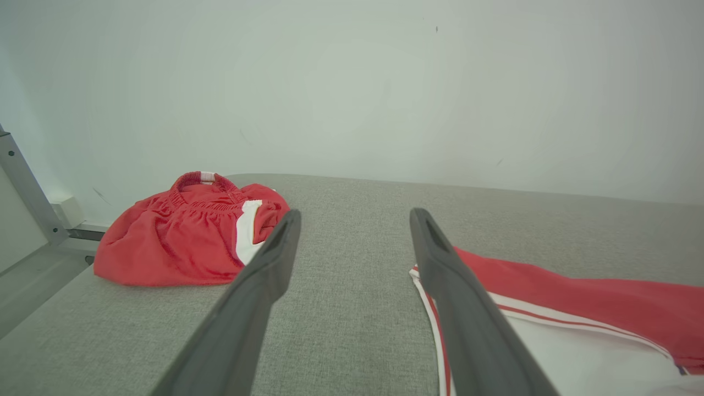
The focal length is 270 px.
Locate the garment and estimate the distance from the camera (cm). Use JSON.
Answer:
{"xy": [593, 297], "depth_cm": 21.9}

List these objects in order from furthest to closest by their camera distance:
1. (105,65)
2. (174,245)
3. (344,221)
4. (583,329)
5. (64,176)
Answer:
1. (64,176)
2. (105,65)
3. (344,221)
4. (174,245)
5. (583,329)

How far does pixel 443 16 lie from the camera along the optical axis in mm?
471

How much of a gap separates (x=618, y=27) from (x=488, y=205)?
0.441m

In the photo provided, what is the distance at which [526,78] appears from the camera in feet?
1.651

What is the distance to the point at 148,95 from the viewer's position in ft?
1.899

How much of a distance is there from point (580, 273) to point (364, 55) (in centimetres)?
48.8

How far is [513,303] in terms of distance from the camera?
225 mm

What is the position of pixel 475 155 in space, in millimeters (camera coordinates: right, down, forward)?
(269, -119, 580)

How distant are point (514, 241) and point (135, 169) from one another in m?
0.841

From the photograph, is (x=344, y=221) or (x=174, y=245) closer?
(x=174, y=245)

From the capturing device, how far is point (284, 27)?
50.2 cm

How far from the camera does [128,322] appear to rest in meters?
0.215

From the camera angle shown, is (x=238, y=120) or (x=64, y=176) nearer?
(x=238, y=120)

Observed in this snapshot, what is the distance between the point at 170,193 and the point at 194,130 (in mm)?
334

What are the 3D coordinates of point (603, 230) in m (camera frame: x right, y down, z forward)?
(0.326, 0.027, 0.334)

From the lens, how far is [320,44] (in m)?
0.509

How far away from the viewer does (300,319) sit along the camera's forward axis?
8.52 inches
